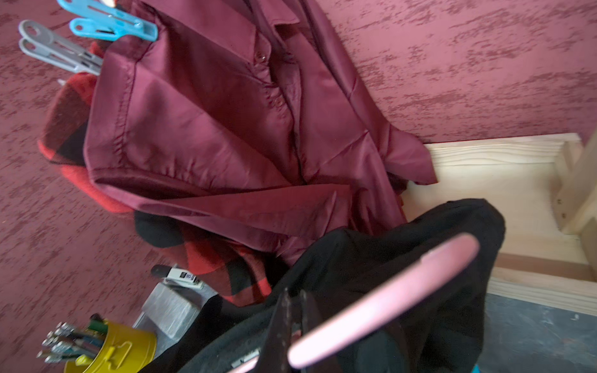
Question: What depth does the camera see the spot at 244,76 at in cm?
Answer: 25

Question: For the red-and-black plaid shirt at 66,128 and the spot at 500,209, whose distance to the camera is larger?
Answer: spot at 500,209

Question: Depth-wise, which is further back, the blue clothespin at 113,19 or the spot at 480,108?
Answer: spot at 480,108

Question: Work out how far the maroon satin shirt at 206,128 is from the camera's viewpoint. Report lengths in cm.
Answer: 19

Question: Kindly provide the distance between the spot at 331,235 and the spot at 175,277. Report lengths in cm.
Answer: 46

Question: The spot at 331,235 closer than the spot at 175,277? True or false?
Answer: True.

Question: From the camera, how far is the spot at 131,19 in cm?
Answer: 16

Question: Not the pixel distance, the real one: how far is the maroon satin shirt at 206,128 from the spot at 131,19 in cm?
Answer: 9

